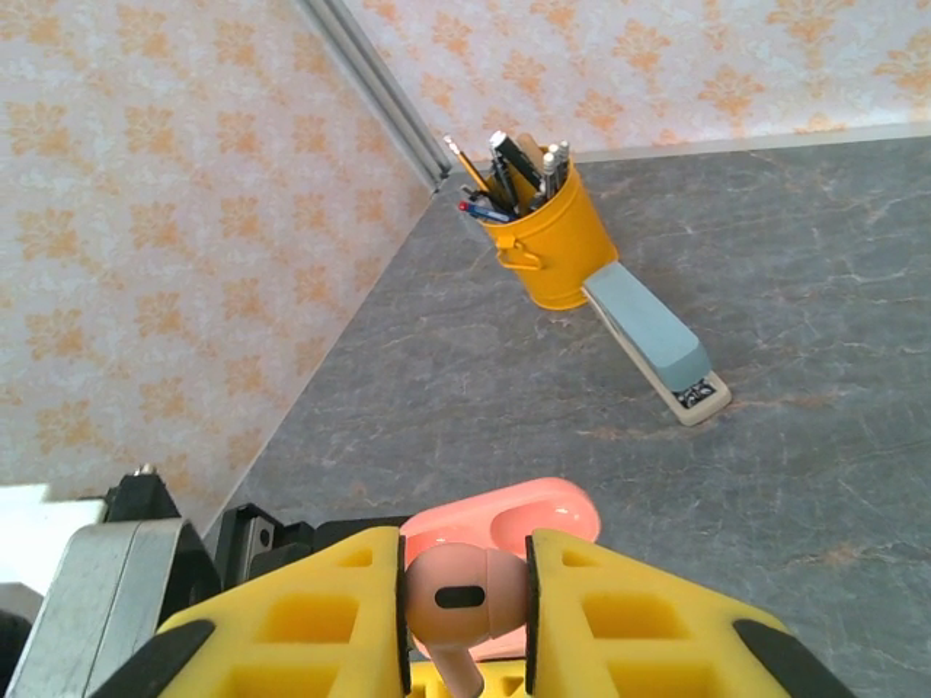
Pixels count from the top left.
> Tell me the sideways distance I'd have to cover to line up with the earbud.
left 0.1 cm
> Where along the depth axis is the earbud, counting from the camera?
8.2 cm
